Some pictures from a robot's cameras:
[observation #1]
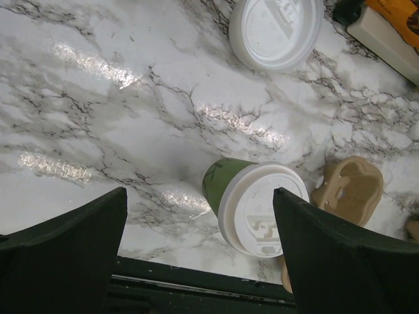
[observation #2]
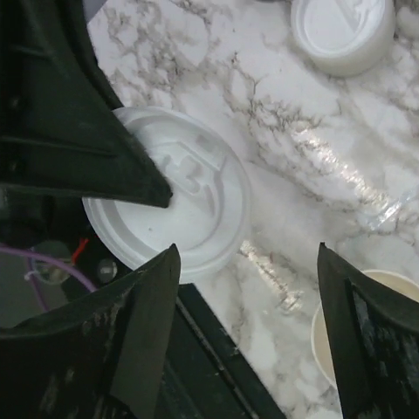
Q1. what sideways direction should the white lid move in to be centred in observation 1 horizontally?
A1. Left.

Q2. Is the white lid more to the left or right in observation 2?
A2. Right.

